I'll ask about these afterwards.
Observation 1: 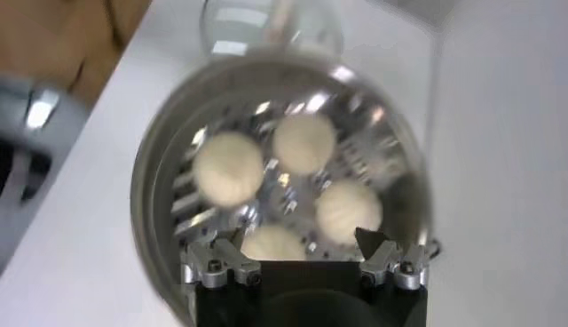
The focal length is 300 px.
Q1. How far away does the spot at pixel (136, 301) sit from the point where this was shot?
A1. 39.8 centimetres

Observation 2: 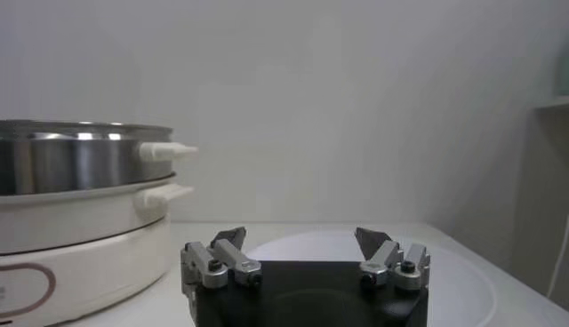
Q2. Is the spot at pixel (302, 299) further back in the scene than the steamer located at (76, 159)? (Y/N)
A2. N

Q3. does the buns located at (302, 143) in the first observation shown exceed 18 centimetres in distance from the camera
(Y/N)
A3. Y

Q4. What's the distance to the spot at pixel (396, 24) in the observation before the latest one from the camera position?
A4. 69.3 centimetres

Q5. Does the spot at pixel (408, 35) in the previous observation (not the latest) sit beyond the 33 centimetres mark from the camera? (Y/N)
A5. Y

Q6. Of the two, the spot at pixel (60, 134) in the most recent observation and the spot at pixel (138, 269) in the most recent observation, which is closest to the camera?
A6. the spot at pixel (60, 134) in the most recent observation

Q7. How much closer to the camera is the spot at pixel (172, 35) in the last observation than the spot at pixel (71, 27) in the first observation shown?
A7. 50.2 centimetres

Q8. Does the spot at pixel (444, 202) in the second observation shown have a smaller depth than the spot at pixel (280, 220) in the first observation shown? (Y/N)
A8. N

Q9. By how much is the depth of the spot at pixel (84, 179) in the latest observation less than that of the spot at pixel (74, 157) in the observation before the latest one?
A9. 11.8 centimetres

